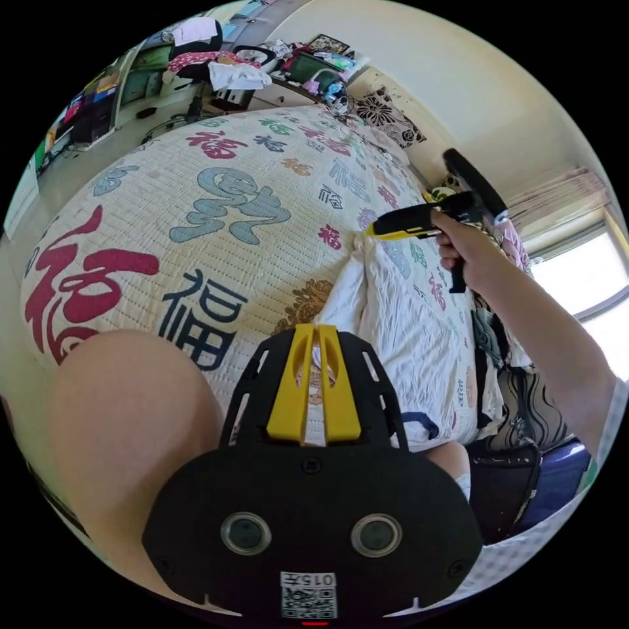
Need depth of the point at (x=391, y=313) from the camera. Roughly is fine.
around 28 cm
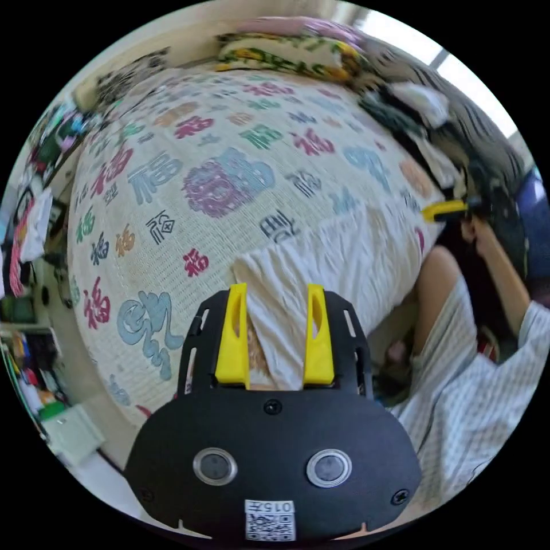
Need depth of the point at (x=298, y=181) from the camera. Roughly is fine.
around 27 cm
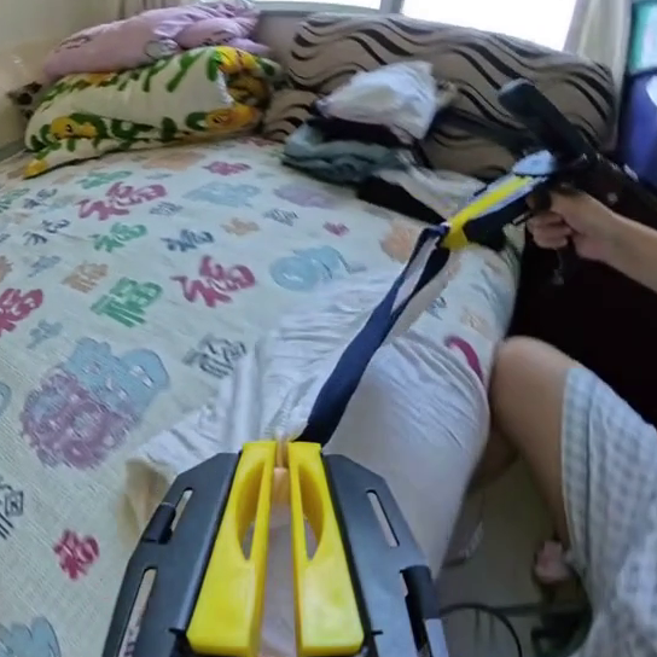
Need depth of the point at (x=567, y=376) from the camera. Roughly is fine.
around 40 cm
